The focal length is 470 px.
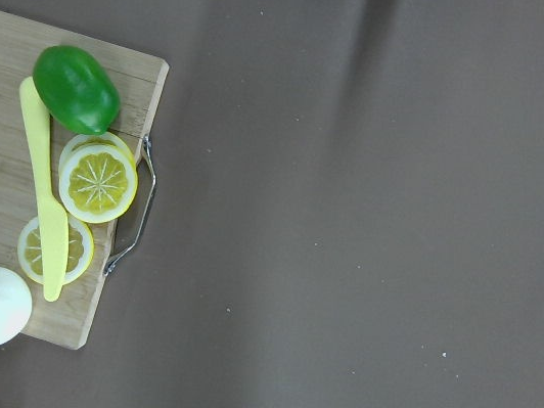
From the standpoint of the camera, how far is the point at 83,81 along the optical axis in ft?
1.080

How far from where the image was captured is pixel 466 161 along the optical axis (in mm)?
383

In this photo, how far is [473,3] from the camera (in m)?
0.381

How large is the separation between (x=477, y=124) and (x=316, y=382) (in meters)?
0.248

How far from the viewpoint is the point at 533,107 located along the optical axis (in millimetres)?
381

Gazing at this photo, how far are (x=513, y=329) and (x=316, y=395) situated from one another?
0.169 meters

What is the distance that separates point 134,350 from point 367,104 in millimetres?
276

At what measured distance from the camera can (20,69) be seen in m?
0.376

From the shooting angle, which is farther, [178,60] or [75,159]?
[178,60]

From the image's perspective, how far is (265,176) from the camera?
0.386m

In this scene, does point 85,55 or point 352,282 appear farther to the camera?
point 352,282

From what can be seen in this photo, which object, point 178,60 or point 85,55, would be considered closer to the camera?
point 85,55

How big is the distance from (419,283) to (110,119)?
0.895 ft

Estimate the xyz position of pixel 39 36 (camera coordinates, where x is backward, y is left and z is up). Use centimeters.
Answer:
(-37.6, 18.6, 13.4)

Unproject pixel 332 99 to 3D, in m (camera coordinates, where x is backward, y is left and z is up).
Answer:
(-0.384, -0.050, 0.085)

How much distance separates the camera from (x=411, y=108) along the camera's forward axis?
0.383 m

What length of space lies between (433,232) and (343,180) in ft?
0.277

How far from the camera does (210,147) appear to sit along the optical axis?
0.387 metres

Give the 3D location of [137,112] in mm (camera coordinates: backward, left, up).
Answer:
(-372, 106, 72)

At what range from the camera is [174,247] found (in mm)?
388

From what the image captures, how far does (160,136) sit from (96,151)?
5.3 centimetres
